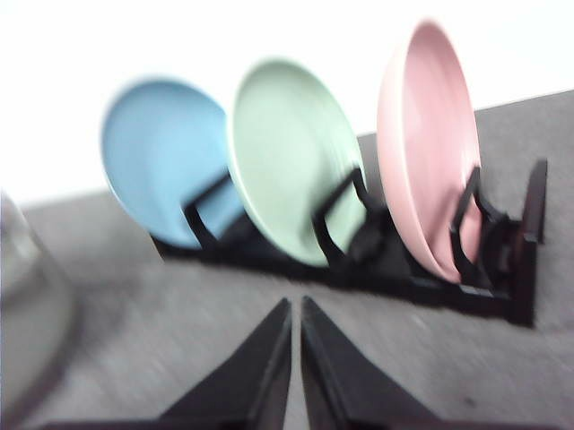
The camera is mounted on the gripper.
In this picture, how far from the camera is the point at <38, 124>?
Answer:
It's about 75.5cm away.
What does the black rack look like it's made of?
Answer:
It looks like it's made of plastic.
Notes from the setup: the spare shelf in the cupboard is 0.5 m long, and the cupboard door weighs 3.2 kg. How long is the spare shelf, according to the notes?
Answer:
0.5 m
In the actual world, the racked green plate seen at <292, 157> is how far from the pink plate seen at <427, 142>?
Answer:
Just about 13.0cm.
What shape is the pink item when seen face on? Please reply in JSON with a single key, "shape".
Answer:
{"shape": "round"}
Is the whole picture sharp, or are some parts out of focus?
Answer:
Some parts are blurry, especially on the left
